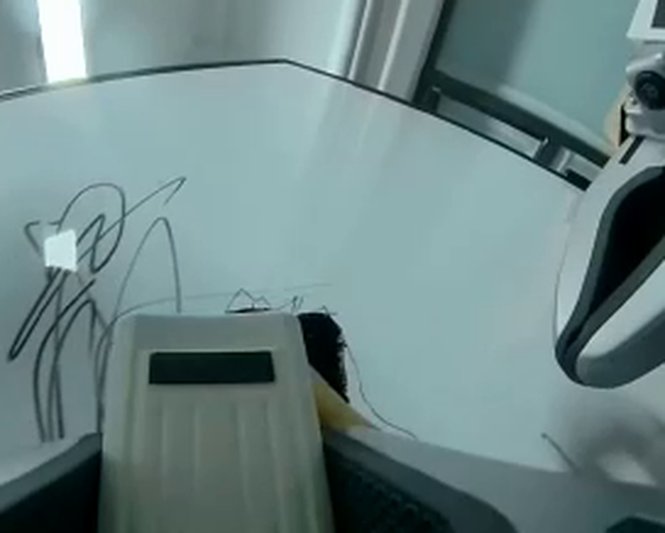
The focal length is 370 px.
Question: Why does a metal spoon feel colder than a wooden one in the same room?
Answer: Metal conducts heat away from your hand faster than wood does.

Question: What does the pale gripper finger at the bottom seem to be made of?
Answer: It looks like molded plastic.

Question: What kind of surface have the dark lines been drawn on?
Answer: They are on a smooth, glossy white surface that looks like a whiteboard or tabletop.

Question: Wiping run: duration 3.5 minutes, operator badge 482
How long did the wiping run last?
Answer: 3.5 minutes

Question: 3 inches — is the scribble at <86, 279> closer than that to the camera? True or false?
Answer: false

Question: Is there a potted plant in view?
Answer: No, there isn't.

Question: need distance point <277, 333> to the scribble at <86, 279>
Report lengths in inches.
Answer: approx 4.4 inches

